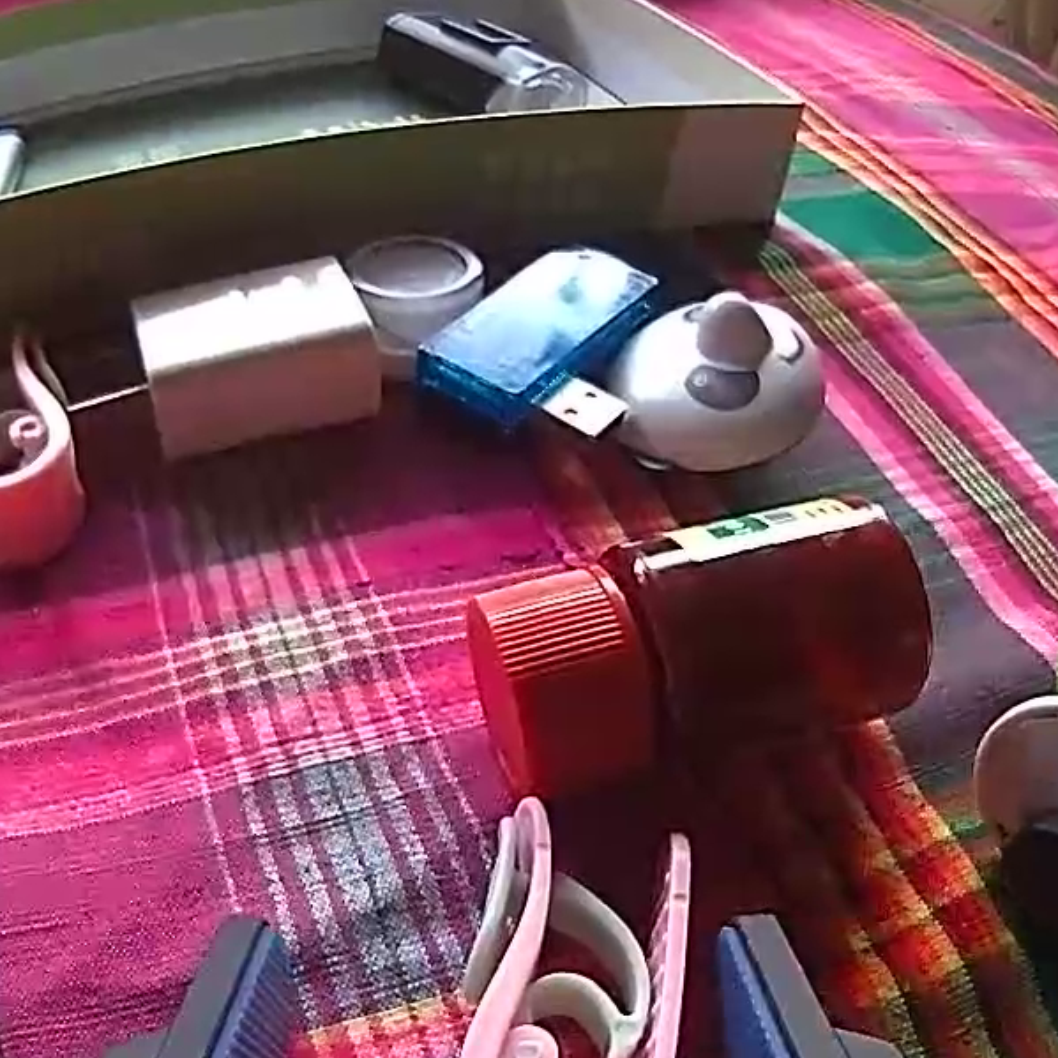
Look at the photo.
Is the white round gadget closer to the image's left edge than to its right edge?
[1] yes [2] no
[2]
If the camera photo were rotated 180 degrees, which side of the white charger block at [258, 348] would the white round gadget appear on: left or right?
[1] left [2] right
[1]
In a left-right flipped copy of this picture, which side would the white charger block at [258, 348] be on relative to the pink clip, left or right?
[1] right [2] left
[1]
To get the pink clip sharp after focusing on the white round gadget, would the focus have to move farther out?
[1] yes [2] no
[2]
